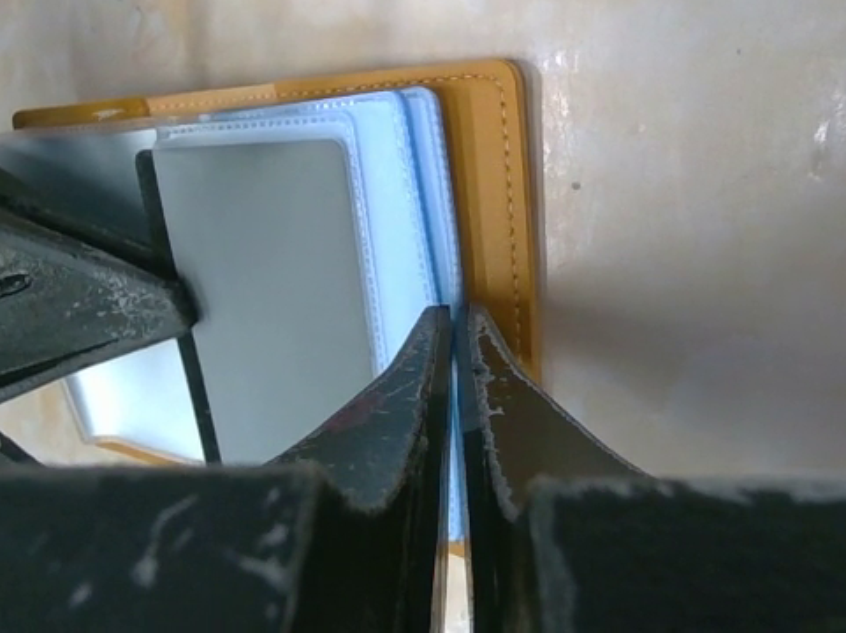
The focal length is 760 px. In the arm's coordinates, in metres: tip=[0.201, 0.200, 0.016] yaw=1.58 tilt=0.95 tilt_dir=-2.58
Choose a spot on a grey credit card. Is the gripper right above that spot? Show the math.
Grey credit card: at (247, 201)
Where the gripper would land: (480, 313)
Offset right in the image ≈ -0.048 m
Offset up in the image ≈ 0.021 m
Image right, in the arm's axes = (cos(yaw), sin(yaw)) = (cos(1.58), sin(1.58)) = (-0.009, 1.000)
Image up, in the arm's axes = (-sin(yaw), cos(yaw)) = (-1.000, -0.009)
Move = offset right × image right + offset up × image up = -0.048 × (-0.009, 1.000) + 0.021 × (-1.000, -0.009) = (-0.021, -0.048) m
Target = tip + move = (0.201, 0.200) + (-0.021, -0.048) = (0.180, 0.152) m
Distance to move = √((-0.021)² + (-0.048)²) = 0.052 m
Lined up (within 0.02 m)? 0.052 ≥ 0.02, so no
